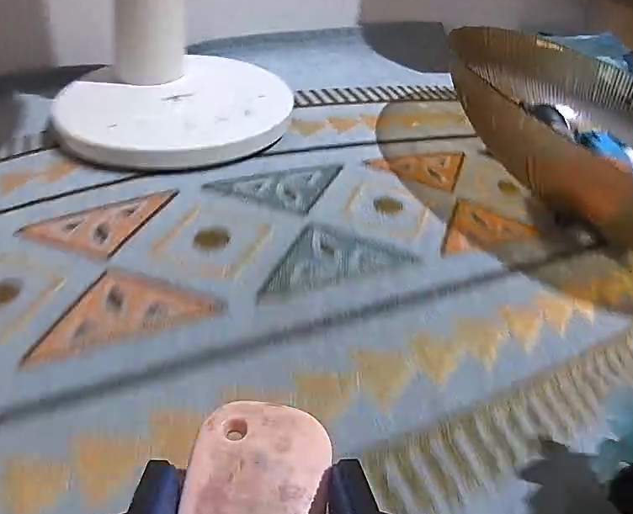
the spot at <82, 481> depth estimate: 14.1 centimeters
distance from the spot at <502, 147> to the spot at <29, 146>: 28.5 centimeters
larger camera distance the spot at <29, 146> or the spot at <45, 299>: the spot at <29, 146>
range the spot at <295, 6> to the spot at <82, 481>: 41.7 centimeters
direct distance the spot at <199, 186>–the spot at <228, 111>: 6.5 centimeters
